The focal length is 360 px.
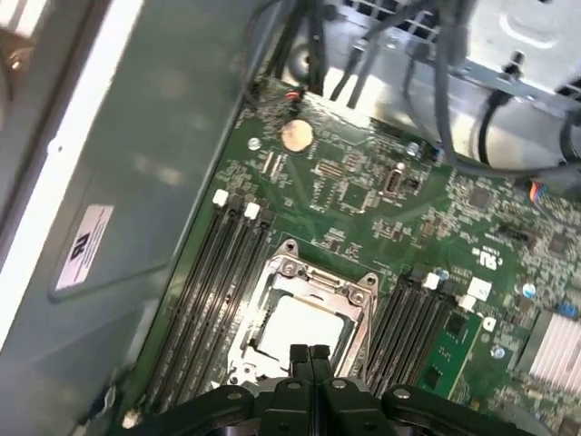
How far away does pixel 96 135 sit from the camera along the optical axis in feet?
0.337

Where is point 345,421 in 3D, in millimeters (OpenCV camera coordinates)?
(14, 50, 90)

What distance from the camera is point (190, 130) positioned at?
0.171m

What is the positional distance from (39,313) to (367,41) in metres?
0.236

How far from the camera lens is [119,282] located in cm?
16.3

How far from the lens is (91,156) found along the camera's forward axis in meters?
0.104

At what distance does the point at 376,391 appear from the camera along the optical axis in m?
0.227

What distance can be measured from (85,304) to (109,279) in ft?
0.047

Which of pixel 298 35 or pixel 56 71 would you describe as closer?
pixel 56 71

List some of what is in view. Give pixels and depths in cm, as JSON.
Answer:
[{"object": "cpu cover", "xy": [313, 280], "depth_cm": 22.4}]

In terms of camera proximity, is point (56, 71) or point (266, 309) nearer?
point (56, 71)

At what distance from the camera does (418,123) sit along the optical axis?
24.2cm

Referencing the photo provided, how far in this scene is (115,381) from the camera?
0.720 ft

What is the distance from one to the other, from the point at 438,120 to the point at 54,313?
0.619 feet

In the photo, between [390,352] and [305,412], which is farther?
[390,352]

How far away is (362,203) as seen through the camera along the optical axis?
0.230m

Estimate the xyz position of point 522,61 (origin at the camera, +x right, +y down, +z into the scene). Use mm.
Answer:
(97, -66, 147)

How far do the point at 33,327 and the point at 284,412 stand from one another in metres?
0.083
